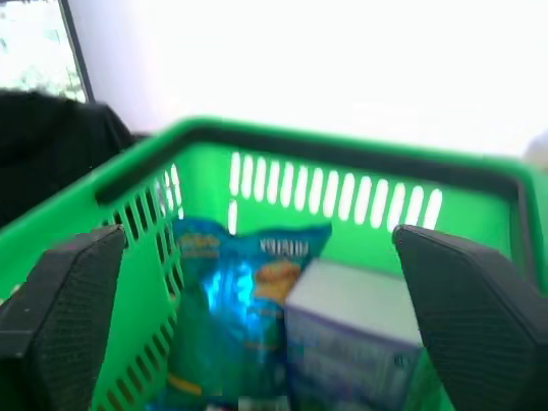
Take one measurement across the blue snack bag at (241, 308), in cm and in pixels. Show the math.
True size ≈ 13.8 cm
Edge pixels: (230, 407), (251, 234)
Size in the image = √((251 − 230)² + (407 − 234)²) = 174 px
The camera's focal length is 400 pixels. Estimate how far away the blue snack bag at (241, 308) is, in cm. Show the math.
Distance from the camera = focal length × true size / size in the image = 400 × 13.8 / 174 = 31.7 cm
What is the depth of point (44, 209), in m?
0.246
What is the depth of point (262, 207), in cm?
36.8
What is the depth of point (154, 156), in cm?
31.6
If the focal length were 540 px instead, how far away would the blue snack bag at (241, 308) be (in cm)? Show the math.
Distance from the camera = focal length × true size / size in the image = 540 × 13.8 / 174 = 42.8 cm
